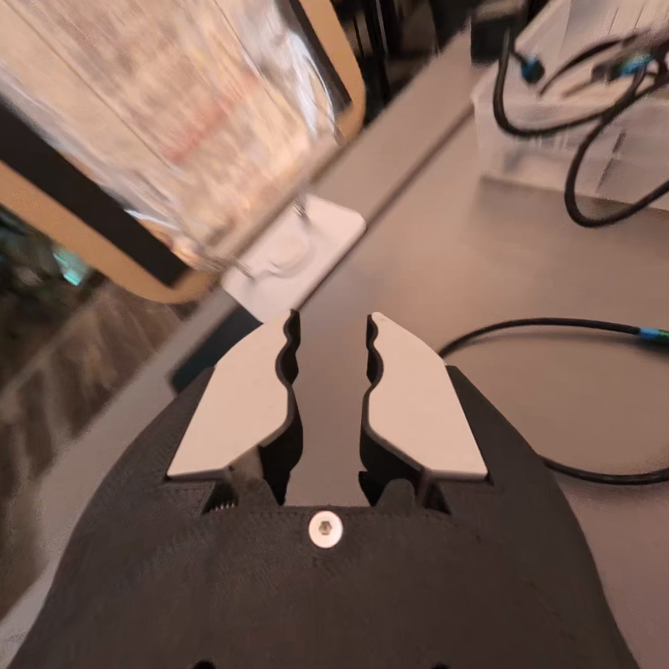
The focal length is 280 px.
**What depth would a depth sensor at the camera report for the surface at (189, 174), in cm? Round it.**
It's roughly 26 cm from the lens.

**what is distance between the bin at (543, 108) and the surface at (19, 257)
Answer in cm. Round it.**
Straight line: 540 cm.

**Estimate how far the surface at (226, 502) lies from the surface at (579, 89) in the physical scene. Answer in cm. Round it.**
61 cm

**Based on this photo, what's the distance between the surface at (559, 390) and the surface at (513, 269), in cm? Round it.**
I get 14 cm.

